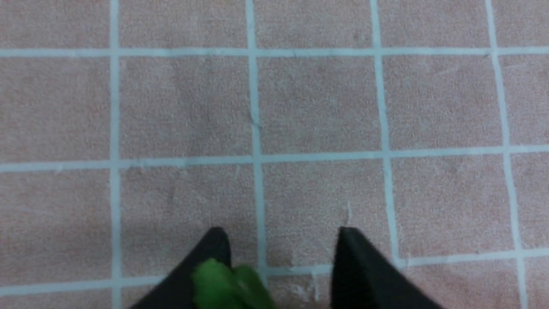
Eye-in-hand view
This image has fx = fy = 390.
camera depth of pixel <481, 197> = 149 millimeters.
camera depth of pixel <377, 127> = 147 millimeters.
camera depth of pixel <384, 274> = 88 millimeters.
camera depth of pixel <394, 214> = 143 millimeters.
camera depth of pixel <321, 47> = 148 millimeters.
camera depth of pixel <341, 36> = 150 millimeters.
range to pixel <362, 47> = 150 millimeters.
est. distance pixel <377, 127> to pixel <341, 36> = 38 millimeters.
